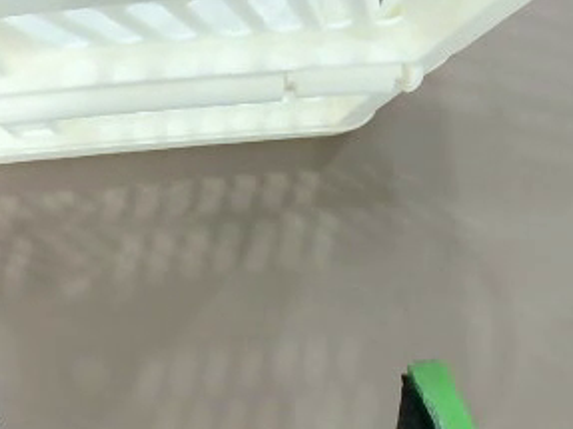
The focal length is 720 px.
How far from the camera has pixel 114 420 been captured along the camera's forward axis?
0.786 feet

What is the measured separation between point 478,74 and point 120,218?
0.469ft

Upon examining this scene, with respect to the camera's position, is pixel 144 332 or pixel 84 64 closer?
pixel 84 64

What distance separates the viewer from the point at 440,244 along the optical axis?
261 mm

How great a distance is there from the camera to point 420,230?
26.0 centimetres

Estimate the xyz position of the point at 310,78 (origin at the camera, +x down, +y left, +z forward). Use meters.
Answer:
(-0.030, -0.006, 0.160)

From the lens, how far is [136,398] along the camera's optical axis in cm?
24.1

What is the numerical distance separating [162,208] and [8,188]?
55mm

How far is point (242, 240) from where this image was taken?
0.25m

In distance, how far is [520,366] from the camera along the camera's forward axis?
26.3 centimetres

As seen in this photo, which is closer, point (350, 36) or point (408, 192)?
point (350, 36)

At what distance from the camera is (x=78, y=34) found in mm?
129

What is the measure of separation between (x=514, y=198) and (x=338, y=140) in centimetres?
7.1

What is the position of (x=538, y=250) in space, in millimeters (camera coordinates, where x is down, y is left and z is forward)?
(14, -96, 267)

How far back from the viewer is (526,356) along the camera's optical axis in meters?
0.26

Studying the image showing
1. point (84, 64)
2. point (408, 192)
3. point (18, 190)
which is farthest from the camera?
point (408, 192)

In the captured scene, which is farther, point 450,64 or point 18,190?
point 450,64

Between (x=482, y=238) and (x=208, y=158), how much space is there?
0.343 ft

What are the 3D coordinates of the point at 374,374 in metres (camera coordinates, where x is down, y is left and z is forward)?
(0.057, -0.032, 0.254)

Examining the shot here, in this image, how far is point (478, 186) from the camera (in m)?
0.26

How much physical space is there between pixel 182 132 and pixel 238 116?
2.4cm

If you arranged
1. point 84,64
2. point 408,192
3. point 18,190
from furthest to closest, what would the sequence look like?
point 408,192, point 18,190, point 84,64

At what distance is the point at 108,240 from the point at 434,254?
11.6cm
